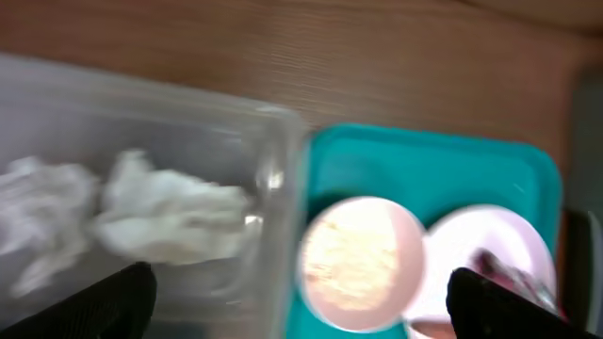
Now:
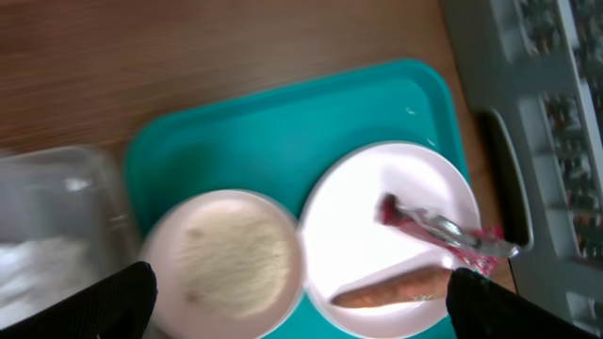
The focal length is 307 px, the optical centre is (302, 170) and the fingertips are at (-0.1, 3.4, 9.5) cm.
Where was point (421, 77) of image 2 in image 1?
[539, 165]
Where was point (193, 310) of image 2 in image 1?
[310, 287]
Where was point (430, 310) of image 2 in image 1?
out of view
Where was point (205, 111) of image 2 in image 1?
[376, 130]
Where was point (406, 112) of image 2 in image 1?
[517, 188]
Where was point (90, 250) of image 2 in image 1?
[254, 206]
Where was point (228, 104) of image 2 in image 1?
[390, 131]
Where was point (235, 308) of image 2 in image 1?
[344, 298]
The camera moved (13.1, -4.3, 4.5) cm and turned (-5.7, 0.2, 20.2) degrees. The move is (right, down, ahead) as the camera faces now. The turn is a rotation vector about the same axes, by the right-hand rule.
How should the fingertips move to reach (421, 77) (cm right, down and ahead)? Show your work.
Match in image 1: (539, 165)
Lens distortion: small
With the camera's turn undone = (539, 165) rotated by (5.7, -0.2, -20.2) degrees = (520, 52)
Shift in x = 520 − 421 = 99 px
Pixels from centre = 520 − 302 = 218 px
Depth = (focal length × move right − pixels from centre × move ahead) / shift = (307 × 13.1 − 218 × 4.5) / 99 = (4021.7 − 981) / 99 = 3040.7 / 99 = 30.7 cm
Right of the camera = (x − centre x) × depth / focal length = (421 − 302) × 30.7 / 307 = 11.9 cm
Down from the camera = (y − centre y) × depth / focal length = (77 − 170) × 30.7 / 307 = -9.3 cm
From the fingertips = (right, down, depth) − fingertips = (11.9, -9.3, 30.7) − (-0.1, 3.4, 9.5) = (12.0, -12.7, 21.2) cm
Would closing now pinch that exact spot? no
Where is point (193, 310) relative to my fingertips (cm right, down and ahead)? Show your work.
Match in image 1: (310, 287)
Lens distortion: small
With the camera's turn undone = (310, 287) rotated by (5.7, -0.2, -20.2) degrees = (342, 244)
Shift in x = 342 − 193 = 149 px
Pixels from centre = 342 − 302 = 40 px
Depth = (focal length × move right − pixels from centre × move ahead) / shift = (307 × 13.1 − 40 × 4.5) / 149 = (4021.7 − 180) / 149 = 3841.7 / 149 = 25.8 cm
Right of the camera = (x − centre x) × depth / focal length = (193 − 302) × 25.8 / 307 = -9.2 cm
Down from the camera = (y − centre y) × depth / focal length = (310 − 170) × 25.8 / 307 = 11.8 cm
From the fingertips = (right, down, depth) − fingertips = (-9.2, 11.8, 25.8) − (-0.1, 3.4, 9.5) = (-9.1, 8.4, 16.3) cm
Would closing now pinch that exact spot? no
